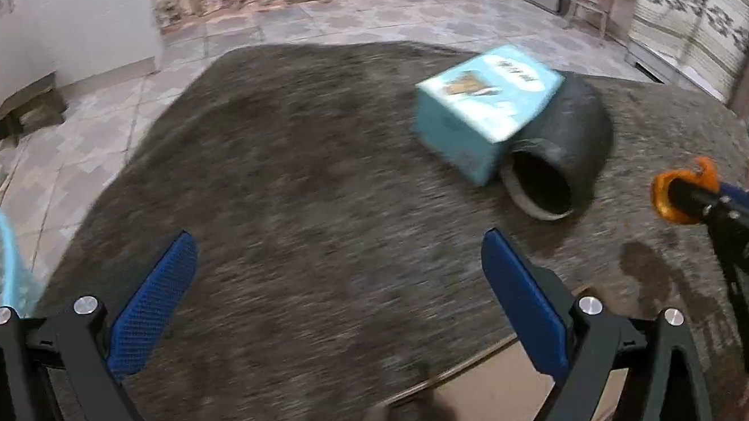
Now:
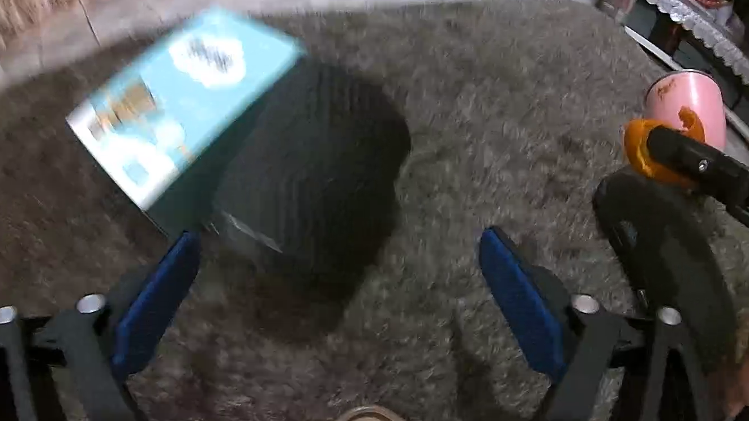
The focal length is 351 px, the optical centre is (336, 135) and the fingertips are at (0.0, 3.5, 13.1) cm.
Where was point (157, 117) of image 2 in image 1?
[494, 95]
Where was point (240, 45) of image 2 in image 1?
[531, 69]
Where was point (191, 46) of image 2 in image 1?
[499, 61]
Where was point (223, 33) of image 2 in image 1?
[517, 60]
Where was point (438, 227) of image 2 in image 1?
[626, 212]
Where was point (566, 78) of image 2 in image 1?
[697, 147]
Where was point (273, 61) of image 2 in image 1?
[553, 85]
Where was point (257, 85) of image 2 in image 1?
[548, 92]
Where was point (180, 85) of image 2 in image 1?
[502, 82]
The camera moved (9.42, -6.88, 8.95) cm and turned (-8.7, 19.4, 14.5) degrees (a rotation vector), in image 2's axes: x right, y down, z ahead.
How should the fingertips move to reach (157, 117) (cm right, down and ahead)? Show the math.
Same point in image 1: (494, 95)
Lens distortion: too large to triangulate
Depth by eye ≈ 13.9 cm
Right of the camera ≈ -7.8 cm
Down from the camera ≈ -0.8 cm
From the fingertips = (right, down, depth) - fingertips = (-7.8, -0.8, 13.9) - (0.0, 3.5, 13.1) = (-7.8, -4.3, 0.8) cm
Would the fingertips close on that exact spot? no
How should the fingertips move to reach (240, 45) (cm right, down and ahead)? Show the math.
Same point in image 1: (531, 69)
Lens distortion: too large to triangulate
Depth by eye ≈ 16.9 cm
Right of the camera ≈ -4.8 cm
Down from the camera ≈ -4.6 cm
From the fingertips = (right, down, depth) - fingertips = (-4.8, -4.6, 16.9) - (0.0, 3.5, 13.1) = (-4.8, -8.1, 3.8) cm
Would the fingertips close on that exact spot? no
